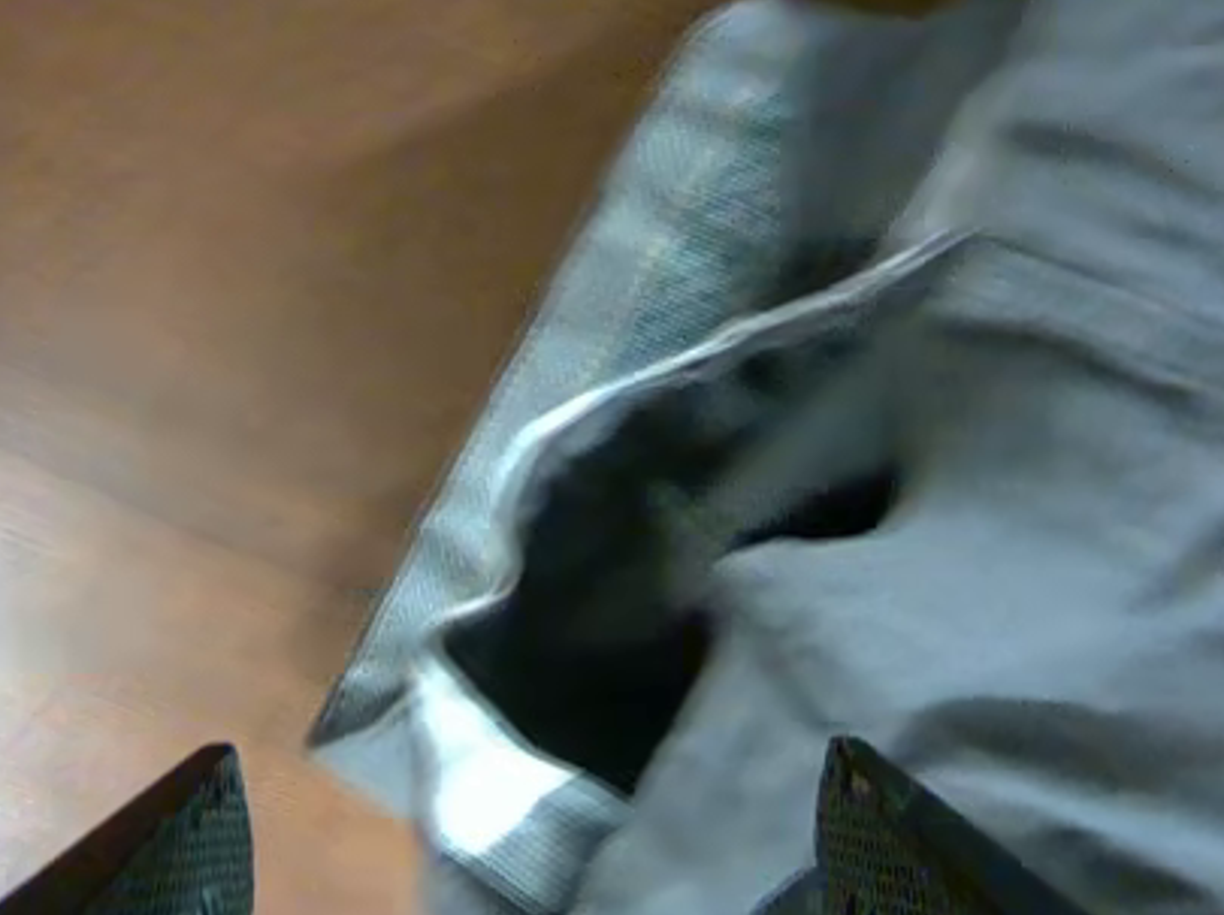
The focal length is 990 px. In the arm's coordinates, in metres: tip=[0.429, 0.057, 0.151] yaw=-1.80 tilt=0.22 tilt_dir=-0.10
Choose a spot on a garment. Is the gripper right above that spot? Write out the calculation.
Garment: pixel (1044, 523)
Where the gripper would land: (553, 467)
Offset right in the image ≈ 0.096 m
Offset up in the image ≈ -0.003 m
Image right, in the arm's axes = (cos(yaw), sin(yaw)) = (cos(-1.80), sin(-1.80)) = (-0.227, -0.974)
Image up, in the arm's axes = (-sin(yaw), cos(yaw)) = (0.974, -0.227)
Move = offset right · image right + offset up · image up = 0.096 · (-0.227, -0.974) + (-0.003) · (0.974, -0.227) = (-0.025, -0.093) m
Goal = tip + move = (0.429, 0.057) + (-0.025, -0.093) = (0.404, -0.036) m
Length of the move = √((-0.025)² + (-0.093)²) = 0.096 m
Lined up (within 0.02 m)? 0.096 ≥ 0.02, so no
